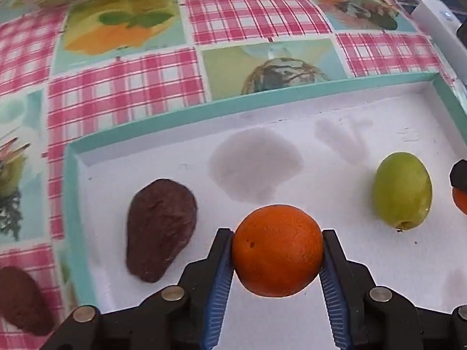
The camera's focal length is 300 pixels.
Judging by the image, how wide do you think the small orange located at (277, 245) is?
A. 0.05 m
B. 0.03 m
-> B. 0.03 m
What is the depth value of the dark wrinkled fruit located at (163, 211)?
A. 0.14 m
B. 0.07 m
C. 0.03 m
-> A. 0.14 m
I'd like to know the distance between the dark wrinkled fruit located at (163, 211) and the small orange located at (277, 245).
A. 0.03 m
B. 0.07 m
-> B. 0.07 m
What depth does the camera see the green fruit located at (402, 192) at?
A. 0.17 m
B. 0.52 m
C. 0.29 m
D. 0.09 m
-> A. 0.17 m
